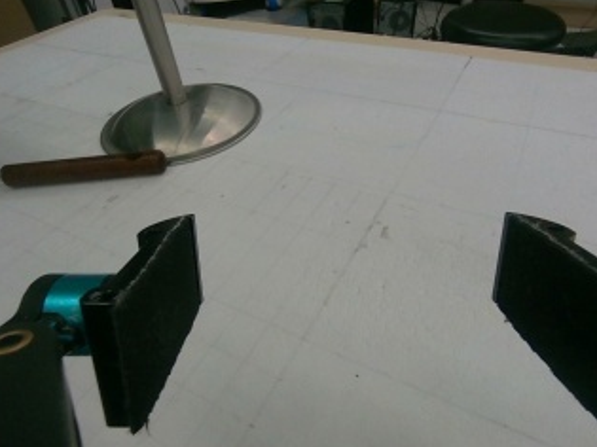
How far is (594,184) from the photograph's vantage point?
27.3cm

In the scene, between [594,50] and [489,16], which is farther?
[594,50]

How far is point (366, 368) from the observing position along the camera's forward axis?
193 millimetres

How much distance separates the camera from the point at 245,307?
0.736 feet

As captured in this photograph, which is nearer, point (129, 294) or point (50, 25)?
point (129, 294)

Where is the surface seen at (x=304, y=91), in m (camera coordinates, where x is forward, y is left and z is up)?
(0.410, -0.006, 0.131)

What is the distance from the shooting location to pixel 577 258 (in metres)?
0.074

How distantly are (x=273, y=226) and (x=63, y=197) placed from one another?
6.66 inches

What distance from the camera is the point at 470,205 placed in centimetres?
26.9

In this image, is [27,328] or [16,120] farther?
[16,120]

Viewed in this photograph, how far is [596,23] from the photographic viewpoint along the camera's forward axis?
1756 millimetres

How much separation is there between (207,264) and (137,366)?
18.3cm

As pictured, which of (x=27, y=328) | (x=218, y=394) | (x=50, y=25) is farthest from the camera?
(x=50, y=25)

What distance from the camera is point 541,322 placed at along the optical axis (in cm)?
8.5

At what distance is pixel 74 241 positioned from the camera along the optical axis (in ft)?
0.902

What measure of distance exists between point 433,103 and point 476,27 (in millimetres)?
878

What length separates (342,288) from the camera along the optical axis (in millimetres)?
228

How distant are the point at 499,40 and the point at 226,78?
34.40 inches

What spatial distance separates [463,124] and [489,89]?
72mm

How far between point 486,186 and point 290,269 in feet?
0.489

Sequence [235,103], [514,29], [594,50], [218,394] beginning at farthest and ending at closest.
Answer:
[594,50] > [514,29] > [235,103] > [218,394]

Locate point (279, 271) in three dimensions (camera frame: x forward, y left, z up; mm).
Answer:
(241, 11, -28)

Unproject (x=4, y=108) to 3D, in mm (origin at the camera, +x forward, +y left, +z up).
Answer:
(441, 314, 123)
